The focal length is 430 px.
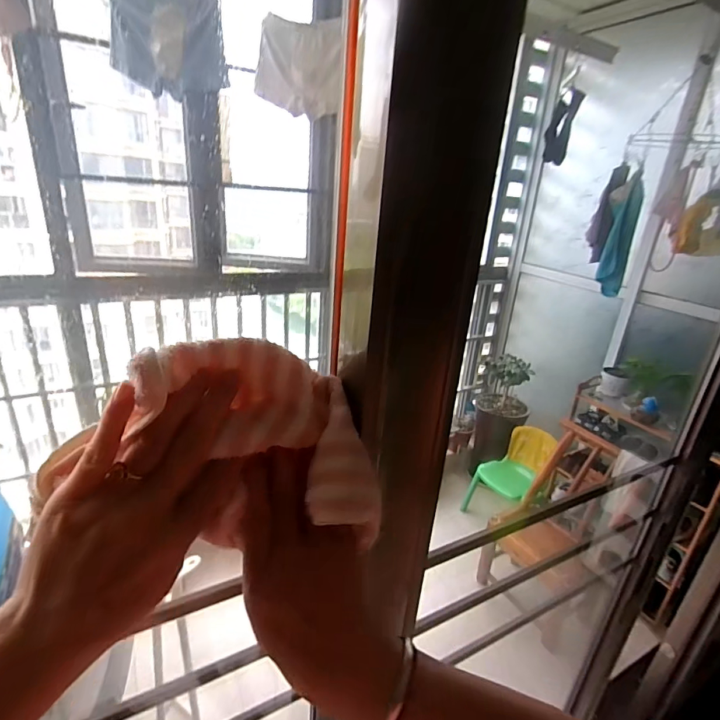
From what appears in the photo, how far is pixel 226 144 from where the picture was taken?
1.64 metres

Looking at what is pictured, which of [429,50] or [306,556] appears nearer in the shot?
[429,50]

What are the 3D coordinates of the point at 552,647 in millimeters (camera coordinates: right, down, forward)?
(716, 1070, 1594)

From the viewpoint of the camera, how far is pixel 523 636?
167.1 centimetres

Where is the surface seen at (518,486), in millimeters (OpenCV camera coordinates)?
(763, 608, 2066)

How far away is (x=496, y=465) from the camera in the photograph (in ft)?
7.26

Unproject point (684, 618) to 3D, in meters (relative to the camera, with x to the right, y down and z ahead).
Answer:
(0.920, 0.732, 1.217)

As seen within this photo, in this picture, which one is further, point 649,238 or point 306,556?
point 649,238

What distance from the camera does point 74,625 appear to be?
0.720 ft

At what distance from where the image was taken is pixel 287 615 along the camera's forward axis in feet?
0.88

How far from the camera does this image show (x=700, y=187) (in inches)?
48.63

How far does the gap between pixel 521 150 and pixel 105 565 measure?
2.46 metres

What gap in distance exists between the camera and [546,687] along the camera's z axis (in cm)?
162.5

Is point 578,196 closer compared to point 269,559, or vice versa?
point 269,559

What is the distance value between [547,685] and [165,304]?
6.774ft

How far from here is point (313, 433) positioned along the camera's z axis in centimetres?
28.4

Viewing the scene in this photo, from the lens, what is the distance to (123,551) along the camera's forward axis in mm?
229

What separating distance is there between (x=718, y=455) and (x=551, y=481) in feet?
2.40

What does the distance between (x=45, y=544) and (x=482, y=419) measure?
2400mm

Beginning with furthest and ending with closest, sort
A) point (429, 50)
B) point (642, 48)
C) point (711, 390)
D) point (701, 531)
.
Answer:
point (642, 48), point (701, 531), point (711, 390), point (429, 50)

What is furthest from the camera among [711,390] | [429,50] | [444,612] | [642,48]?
[642,48]

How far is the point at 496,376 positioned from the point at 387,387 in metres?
2.20

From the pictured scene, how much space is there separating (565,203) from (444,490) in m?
1.77
